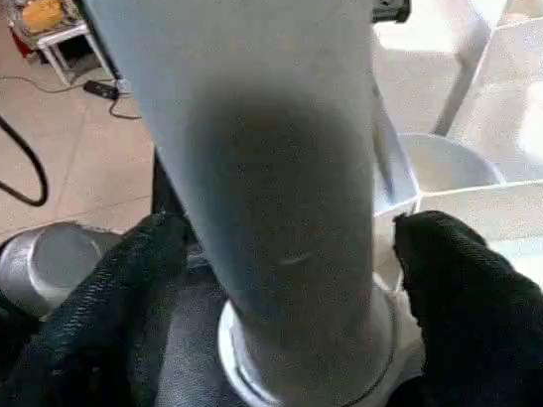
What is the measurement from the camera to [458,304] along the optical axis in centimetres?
7.4

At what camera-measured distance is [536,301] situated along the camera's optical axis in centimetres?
6.6

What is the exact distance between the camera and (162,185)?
0.856 ft

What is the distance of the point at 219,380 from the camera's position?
0.177 metres

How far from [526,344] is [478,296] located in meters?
0.012

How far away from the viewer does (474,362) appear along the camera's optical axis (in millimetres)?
68

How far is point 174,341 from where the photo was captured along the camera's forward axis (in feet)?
0.641

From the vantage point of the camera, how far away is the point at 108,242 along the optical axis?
1.244 feet

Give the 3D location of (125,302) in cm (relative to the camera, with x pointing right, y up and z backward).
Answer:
(-2.7, -1.8, -7.1)

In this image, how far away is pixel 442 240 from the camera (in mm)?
86

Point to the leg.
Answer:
[261, 155]

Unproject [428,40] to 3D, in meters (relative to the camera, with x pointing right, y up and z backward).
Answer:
(0.126, 0.132, -0.317)

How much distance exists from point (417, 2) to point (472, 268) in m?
0.318

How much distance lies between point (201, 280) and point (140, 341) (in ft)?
0.487
